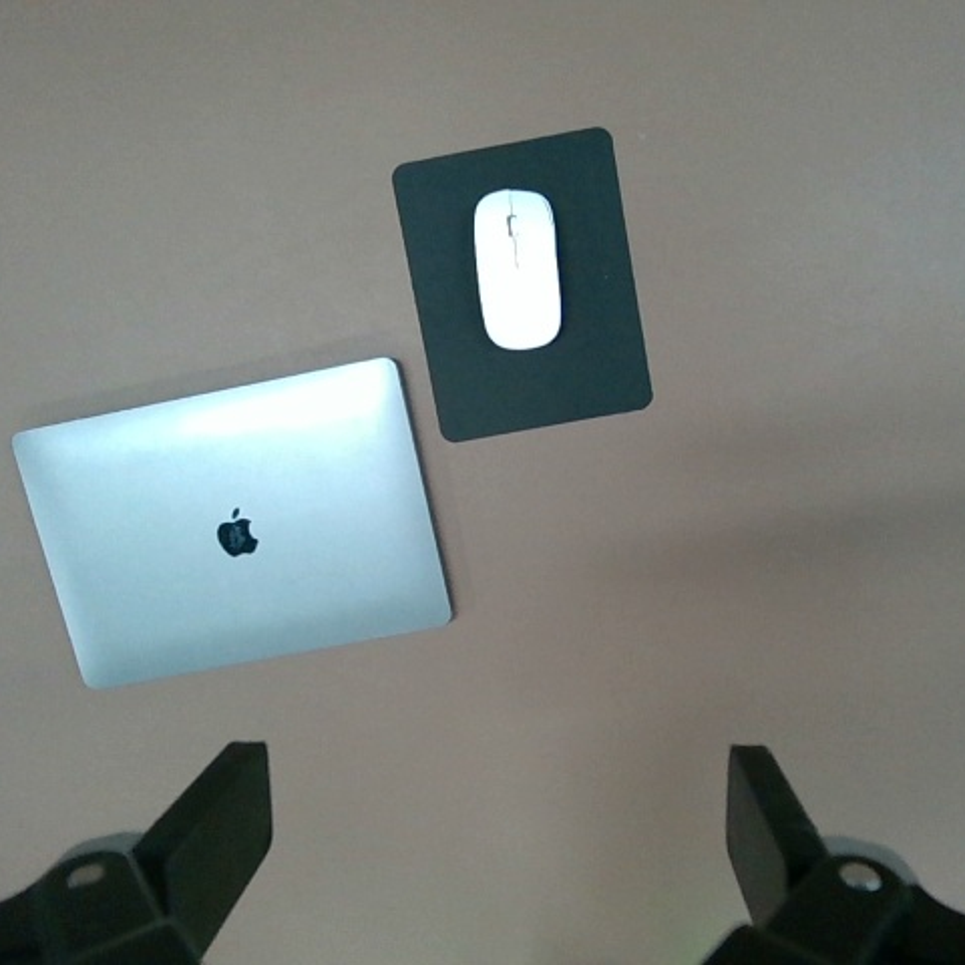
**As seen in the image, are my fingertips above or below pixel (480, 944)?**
above

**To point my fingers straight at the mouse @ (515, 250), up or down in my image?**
up

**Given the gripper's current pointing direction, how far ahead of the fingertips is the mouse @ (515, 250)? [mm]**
403 mm

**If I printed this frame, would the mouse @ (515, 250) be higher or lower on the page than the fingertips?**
higher

